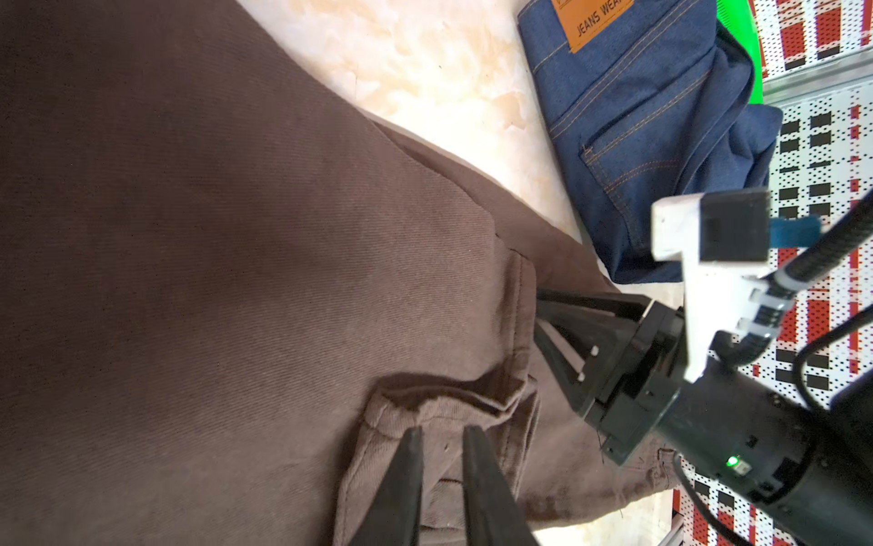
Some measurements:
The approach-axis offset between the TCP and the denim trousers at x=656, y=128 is 0.24 m.
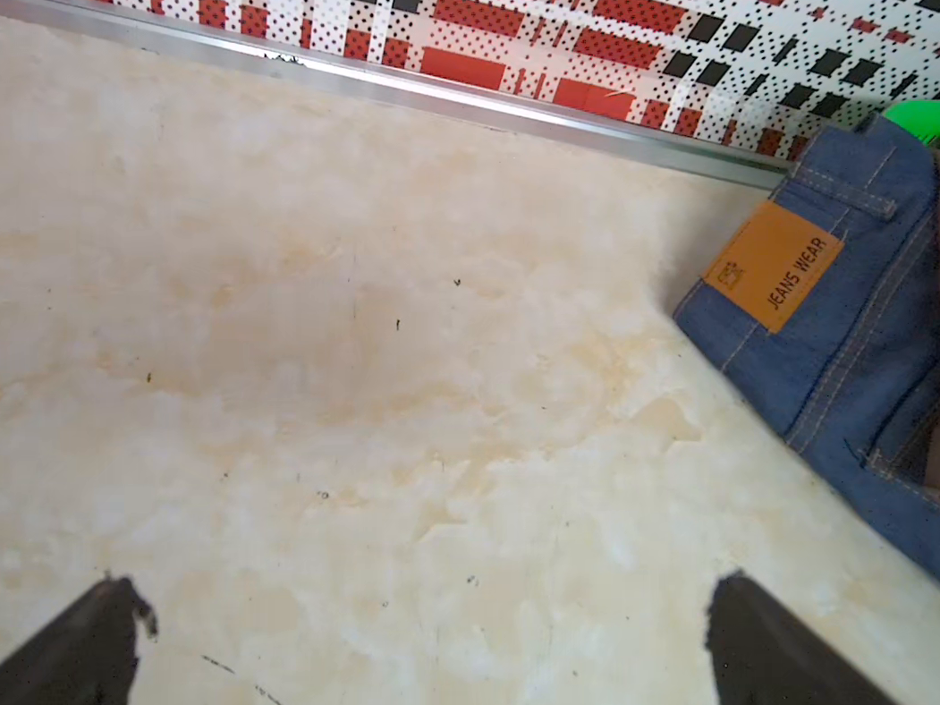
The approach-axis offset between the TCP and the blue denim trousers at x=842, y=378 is 0.21 m.
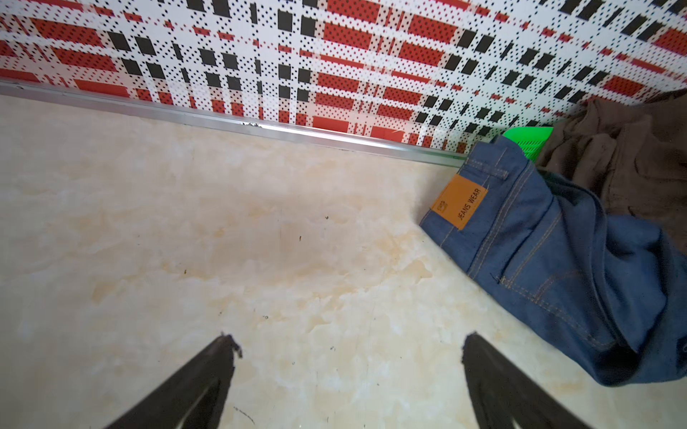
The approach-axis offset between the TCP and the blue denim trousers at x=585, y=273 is 0.14 m.
